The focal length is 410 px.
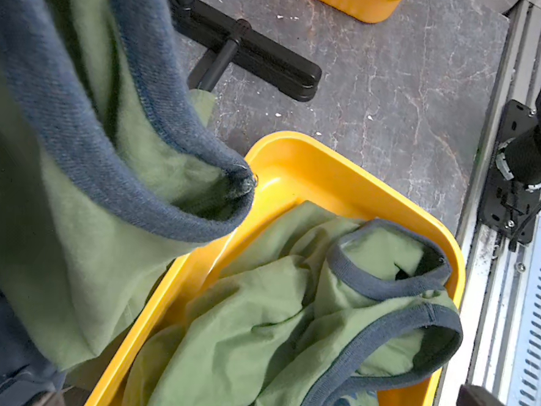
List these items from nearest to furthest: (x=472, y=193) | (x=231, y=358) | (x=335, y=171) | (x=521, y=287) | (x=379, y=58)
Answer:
(x=231, y=358), (x=335, y=171), (x=521, y=287), (x=472, y=193), (x=379, y=58)

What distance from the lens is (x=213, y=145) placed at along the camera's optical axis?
0.14 metres

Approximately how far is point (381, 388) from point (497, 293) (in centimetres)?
22.6

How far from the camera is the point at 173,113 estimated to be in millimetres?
120

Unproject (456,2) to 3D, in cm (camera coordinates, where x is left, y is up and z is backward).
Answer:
(-30.4, 30.7, -66.7)

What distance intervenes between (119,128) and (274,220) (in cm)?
34.6

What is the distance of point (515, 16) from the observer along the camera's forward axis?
2.284ft

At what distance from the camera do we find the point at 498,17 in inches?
26.56

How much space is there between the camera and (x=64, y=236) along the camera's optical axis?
13.6cm

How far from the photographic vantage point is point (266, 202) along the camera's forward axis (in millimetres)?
466

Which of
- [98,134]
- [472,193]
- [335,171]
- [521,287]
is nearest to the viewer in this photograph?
[98,134]

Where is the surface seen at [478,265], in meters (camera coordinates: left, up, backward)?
(-0.252, -0.070, -0.509)

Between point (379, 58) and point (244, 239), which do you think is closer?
point (244, 239)

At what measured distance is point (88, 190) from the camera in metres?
0.12

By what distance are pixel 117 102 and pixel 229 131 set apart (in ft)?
1.27

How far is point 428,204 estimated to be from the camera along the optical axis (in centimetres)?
52.4

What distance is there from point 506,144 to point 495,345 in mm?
244

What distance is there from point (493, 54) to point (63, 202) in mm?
697

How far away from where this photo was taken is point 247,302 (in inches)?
13.83

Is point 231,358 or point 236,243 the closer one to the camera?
point 231,358

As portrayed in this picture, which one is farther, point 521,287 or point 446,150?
point 446,150

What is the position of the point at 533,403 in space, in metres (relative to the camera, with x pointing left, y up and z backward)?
(-0.285, -0.203, -0.464)

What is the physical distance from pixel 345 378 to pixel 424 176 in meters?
0.30
